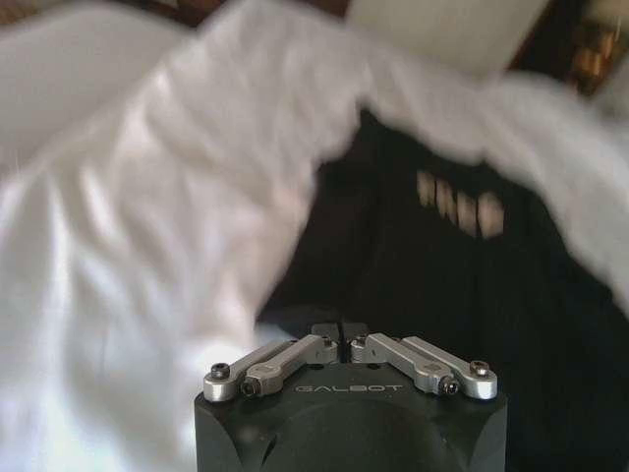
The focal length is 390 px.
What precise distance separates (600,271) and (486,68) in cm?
332.3

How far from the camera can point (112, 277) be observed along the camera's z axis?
276 millimetres

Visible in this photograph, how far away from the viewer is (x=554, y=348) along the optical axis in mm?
378

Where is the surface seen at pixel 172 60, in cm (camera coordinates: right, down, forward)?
(-27.3, -34.4, 73.4)

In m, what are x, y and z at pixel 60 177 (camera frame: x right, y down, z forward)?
(-0.227, -0.057, 0.343)

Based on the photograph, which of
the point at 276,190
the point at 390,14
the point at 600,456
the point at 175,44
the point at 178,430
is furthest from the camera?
the point at 390,14

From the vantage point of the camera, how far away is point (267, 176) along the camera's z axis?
1.544 feet

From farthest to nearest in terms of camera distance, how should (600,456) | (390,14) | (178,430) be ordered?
1. (390,14)
2. (600,456)
3. (178,430)

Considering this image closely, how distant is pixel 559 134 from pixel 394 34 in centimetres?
242.4

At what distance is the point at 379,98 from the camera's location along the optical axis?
843 mm

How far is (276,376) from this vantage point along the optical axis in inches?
5.58

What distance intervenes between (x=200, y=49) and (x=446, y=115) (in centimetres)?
58.4

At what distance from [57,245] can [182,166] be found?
15.8 centimetres

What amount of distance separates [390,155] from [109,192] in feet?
1.33

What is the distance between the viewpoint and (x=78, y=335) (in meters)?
0.24

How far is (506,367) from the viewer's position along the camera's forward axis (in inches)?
13.18

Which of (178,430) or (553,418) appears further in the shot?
(553,418)

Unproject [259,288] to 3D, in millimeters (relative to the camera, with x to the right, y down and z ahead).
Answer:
(-46, 39, 321)

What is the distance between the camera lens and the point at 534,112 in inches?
51.97

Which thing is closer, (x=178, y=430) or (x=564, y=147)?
(x=178, y=430)

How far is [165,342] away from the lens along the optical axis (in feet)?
0.88

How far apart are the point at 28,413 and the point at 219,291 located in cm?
14.3

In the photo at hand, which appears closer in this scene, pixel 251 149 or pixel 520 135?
pixel 251 149
